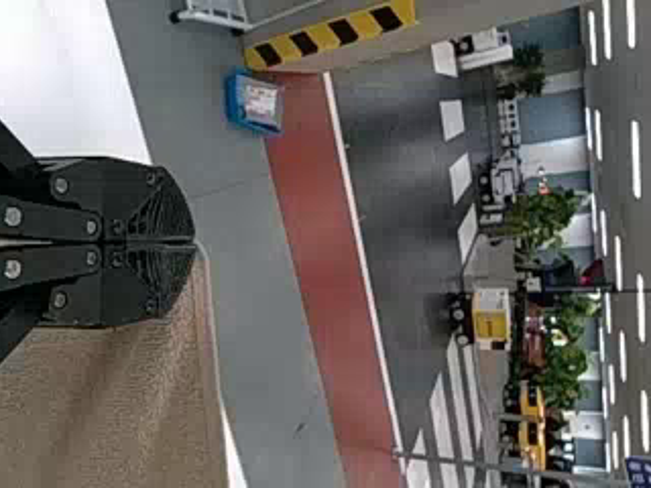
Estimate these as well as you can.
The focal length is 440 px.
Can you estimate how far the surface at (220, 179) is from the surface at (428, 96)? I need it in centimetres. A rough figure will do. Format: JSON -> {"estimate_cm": 435}
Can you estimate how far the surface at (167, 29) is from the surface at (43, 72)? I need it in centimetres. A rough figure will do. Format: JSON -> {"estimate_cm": 145}
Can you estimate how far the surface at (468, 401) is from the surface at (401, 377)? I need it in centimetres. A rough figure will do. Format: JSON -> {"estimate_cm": 296}
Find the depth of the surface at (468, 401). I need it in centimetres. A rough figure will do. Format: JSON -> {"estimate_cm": 610}
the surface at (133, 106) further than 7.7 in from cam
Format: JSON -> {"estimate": true}
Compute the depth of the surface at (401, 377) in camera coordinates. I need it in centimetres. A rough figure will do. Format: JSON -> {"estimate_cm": 371}
